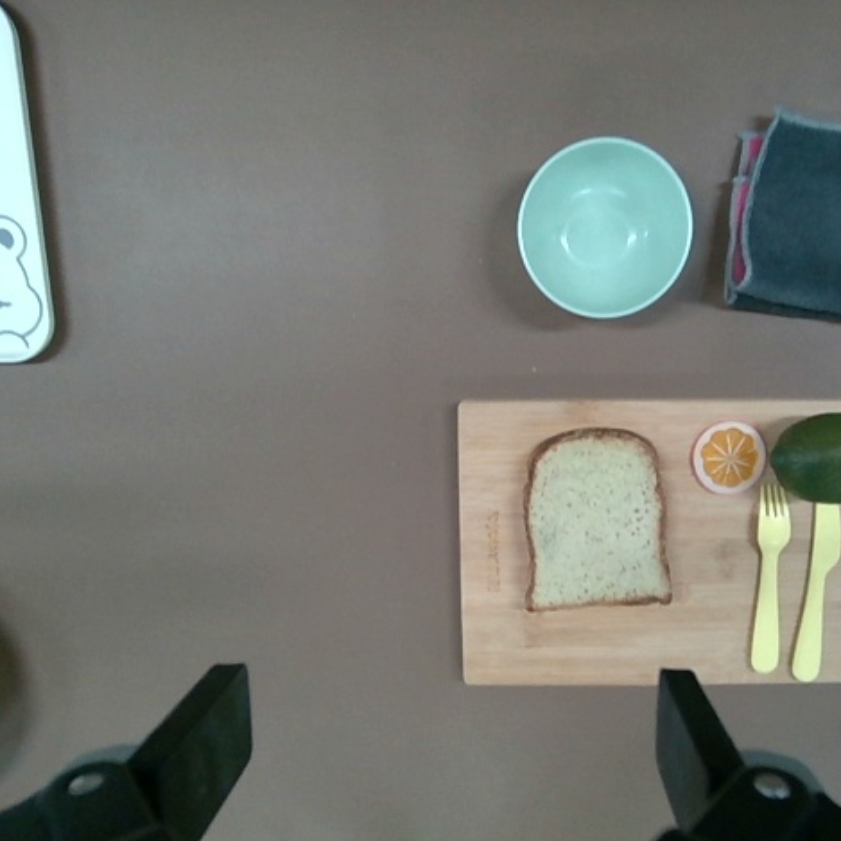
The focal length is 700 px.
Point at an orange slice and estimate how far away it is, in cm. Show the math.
Pixel: (727, 458)
Edges: (728, 422), (728, 494)
Size in pixels = 494 − 422 = 72 px
True size ≈ 5.7 cm
Depth = focal length × true size / size in pixels = 700 × 5.7 / 72 = 55.4 cm
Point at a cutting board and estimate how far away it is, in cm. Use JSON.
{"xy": [511, 644], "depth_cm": 57.6}
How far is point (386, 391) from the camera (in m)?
0.55
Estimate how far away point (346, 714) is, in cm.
60.1
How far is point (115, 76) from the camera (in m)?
0.52
